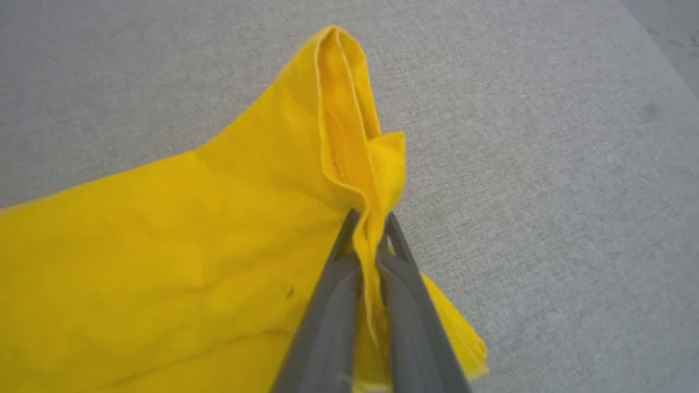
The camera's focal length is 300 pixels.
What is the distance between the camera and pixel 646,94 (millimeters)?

Pixel 646,94 sits about 180 millimeters away.

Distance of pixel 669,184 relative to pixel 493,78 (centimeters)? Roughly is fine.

Straight line: 12 centimeters.

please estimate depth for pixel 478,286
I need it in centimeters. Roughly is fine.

About 15 centimeters.

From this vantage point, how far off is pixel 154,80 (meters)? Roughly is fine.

Roughly 0.18 meters from the viewpoint.

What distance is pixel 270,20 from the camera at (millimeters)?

The depth is 197 millimeters.

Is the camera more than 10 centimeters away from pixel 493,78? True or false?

True

